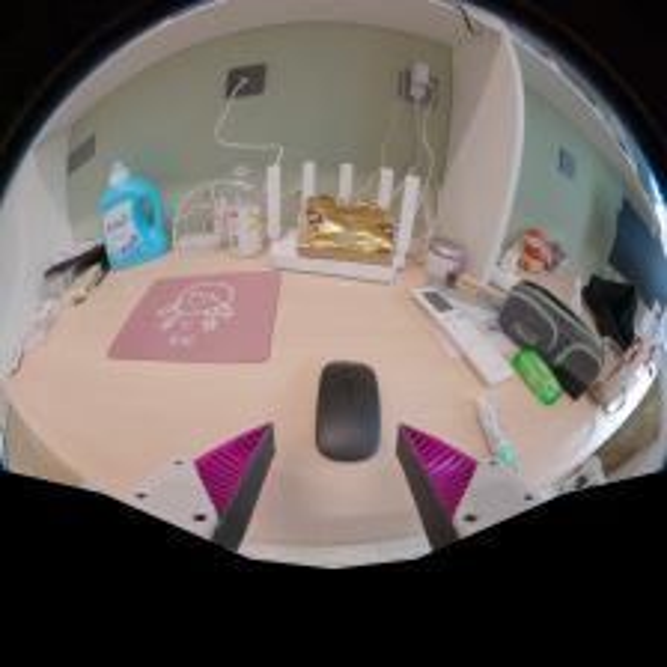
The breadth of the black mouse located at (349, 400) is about 2 in.
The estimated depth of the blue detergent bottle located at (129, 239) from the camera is 17 in.
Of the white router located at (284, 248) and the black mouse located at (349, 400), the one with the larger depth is the white router.
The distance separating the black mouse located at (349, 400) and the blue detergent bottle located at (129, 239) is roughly 23 in.
